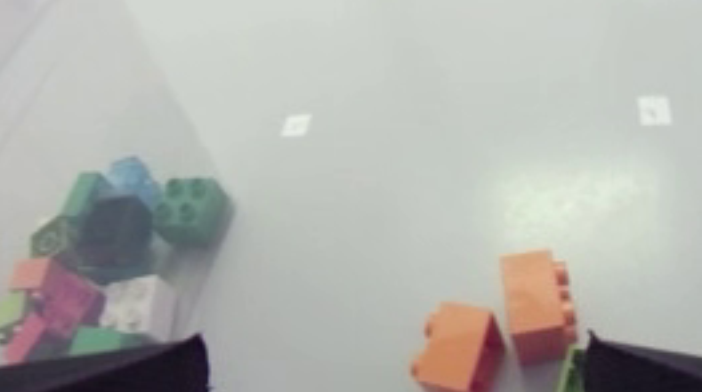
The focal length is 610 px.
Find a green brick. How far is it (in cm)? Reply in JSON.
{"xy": [190, 214], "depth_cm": 28.3}
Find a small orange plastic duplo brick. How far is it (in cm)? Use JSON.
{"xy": [535, 278], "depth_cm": 20.7}
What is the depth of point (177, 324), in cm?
27.4
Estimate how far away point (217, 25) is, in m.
0.445
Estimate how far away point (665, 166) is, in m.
0.252
